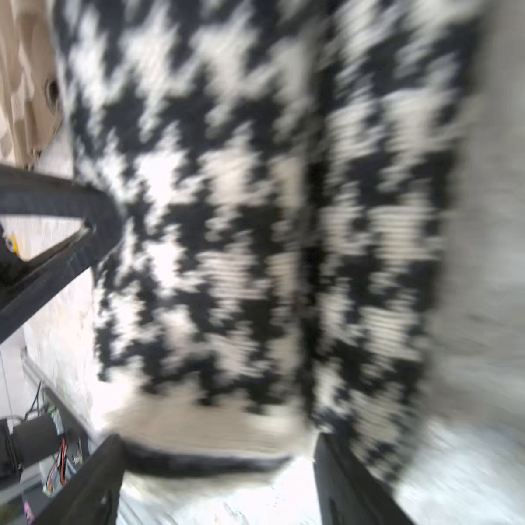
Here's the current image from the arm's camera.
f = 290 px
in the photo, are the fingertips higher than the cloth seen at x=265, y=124 no
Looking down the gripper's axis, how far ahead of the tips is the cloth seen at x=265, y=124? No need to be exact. 4 cm
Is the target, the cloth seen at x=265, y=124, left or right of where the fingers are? right
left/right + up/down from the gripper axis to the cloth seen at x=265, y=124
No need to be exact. right: 1 cm, up: 8 cm
